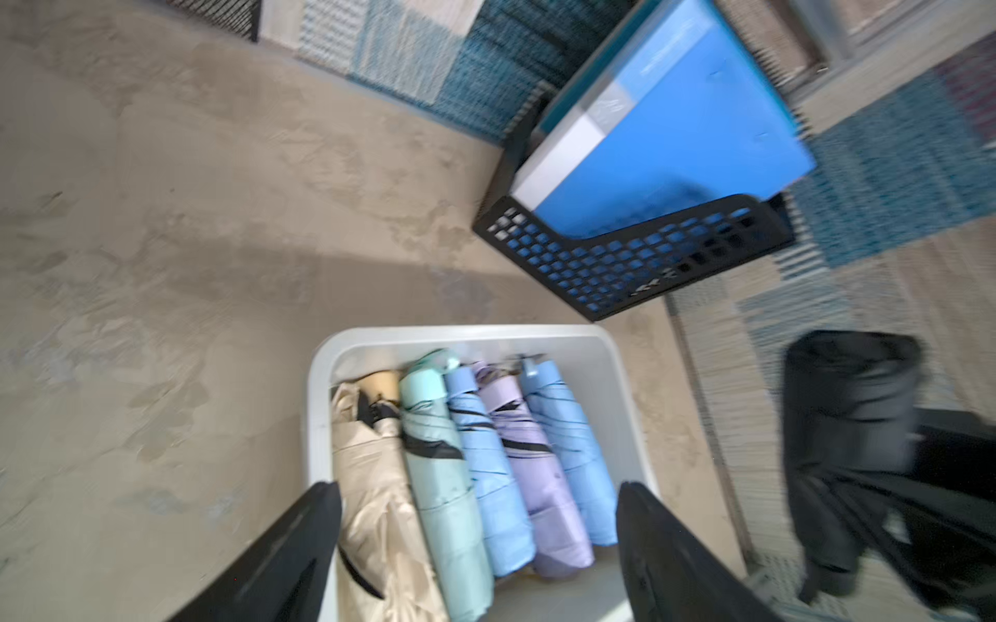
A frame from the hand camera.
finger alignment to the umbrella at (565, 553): right 70 millimetres, down 217 millimetres
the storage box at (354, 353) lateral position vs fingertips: left 82 millimetres
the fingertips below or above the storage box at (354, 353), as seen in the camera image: below
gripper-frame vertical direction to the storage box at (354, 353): down
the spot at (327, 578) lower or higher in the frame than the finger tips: lower
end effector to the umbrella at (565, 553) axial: 107 millimetres
